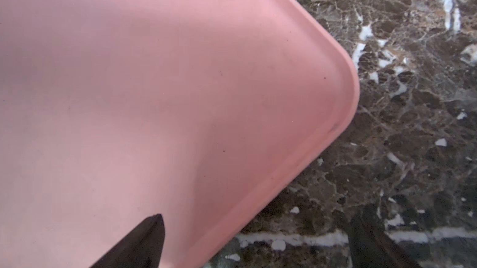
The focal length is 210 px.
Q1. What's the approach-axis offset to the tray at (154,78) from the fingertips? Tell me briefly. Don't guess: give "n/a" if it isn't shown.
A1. 8.2 cm in the pointing direction.

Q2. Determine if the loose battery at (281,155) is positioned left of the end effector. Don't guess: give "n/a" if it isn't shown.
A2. n/a

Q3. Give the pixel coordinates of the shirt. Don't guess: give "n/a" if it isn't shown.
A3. n/a

